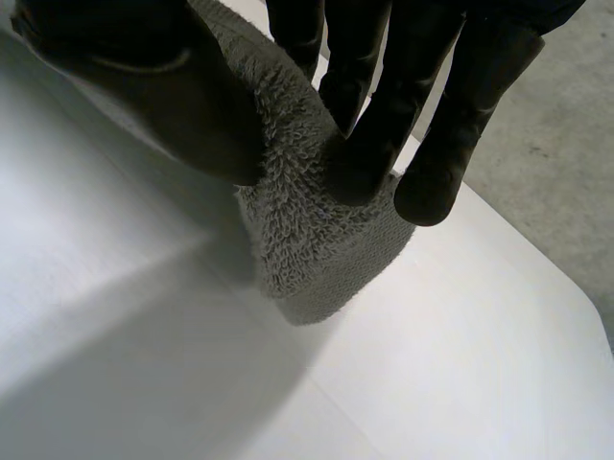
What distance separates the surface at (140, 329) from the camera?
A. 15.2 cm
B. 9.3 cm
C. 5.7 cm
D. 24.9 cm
A. 15.2 cm
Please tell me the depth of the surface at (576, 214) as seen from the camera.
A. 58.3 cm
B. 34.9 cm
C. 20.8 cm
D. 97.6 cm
A. 58.3 cm
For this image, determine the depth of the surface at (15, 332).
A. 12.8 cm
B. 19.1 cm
A. 12.8 cm
